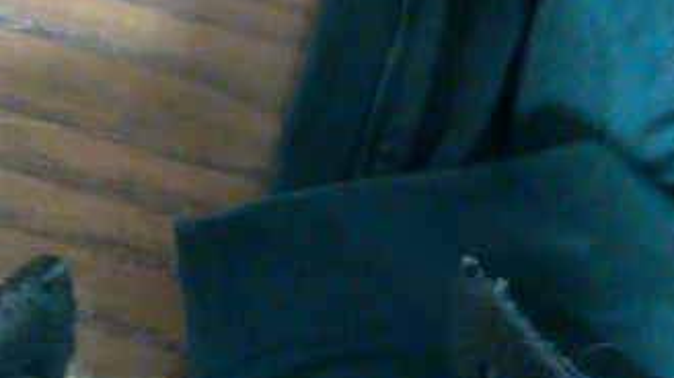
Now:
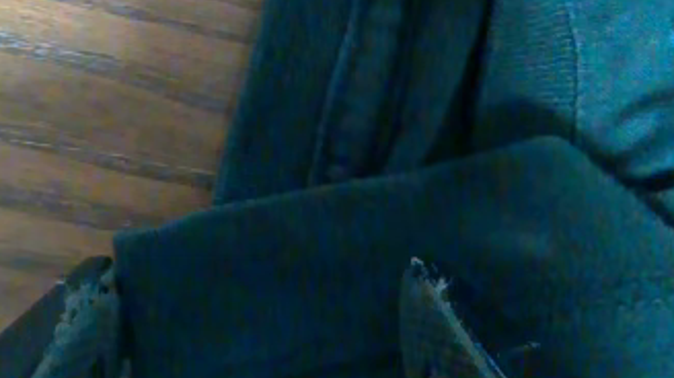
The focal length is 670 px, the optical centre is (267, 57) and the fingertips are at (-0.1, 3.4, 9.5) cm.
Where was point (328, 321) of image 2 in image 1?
[374, 307]
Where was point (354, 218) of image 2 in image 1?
[401, 211]
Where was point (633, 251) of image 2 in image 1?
[666, 253]
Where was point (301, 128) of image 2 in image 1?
[350, 126]
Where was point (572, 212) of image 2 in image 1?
[613, 216]
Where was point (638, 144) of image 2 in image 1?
[669, 153]
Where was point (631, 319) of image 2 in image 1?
[671, 314]
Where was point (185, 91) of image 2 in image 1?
[242, 89]
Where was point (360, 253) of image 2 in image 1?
[406, 244]
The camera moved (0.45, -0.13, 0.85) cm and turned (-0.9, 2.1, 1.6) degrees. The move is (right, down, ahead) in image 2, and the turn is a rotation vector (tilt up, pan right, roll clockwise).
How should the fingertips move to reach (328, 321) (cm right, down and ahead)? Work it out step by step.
Match in image 1: (374, 307)
Lens distortion: small
Corrected for the turn = (374, 307) rotated by (0.9, -2.1, -1.6) degrees = (355, 291)
Shift in y = 291 - 321 = -30 px
Pixels from centre = 291 - 57 = 234 px
Depth = (focal length × move down - pixels from centre × move ahead) / shift = (670 × (-0.13) - 234 × 0.85) / (-30) = (-87.1 - 198.9) / (-30) = -286 / (-30) = 9.5 cm
Right of the camera = (x - centre x) × depth / focal length = (328 - 267) × 9.5 / 670 = 0.9 cm
Down from the camera = (y - centre y) × depth / focal length = (321 - 57) × 9.5 / 670 = 3.7 cm
Offset = (right, down, depth) - fingertips = (0.9, 3.7, 9.5) - (-0.1, 3.4, 9.5) = (1.0, 0.3, 0.0) cm
Would the fingertips close on that exact spot? yes
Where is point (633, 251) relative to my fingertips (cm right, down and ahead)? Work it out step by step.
Match in image 1: (666, 253)
Lens distortion: small
Corrected for the turn = (666, 253) rotated by (0.9, -2.1, -1.6) degrees = (637, 227)
Shift in y = 227 - 251 = -24 px
Pixels from centre = 227 - 57 = 170 px
Depth = (focal length × move down - pixels from centre × move ahead) / shift = (670 × (-0.13) - 170 × 0.85) / (-24) = (-87.1 - 144.5) / (-24) = -231.6 / (-24) = 9.7 cm
Right of the camera = (x - centre x) × depth / focal length = (633 - 267) × 9.7 / 670 = 5.3 cm
Down from the camera = (y - centre y) × depth / focal length = (251 - 57) × 9.7 / 670 = 2.8 cm
Offset = (right, down, depth) - fingertips = (5.3, 2.8, 9.7) - (-0.1, 3.4, 9.5) = (5.4, -0.6, 0.2) cm
Would the fingertips close on that exact spot? no
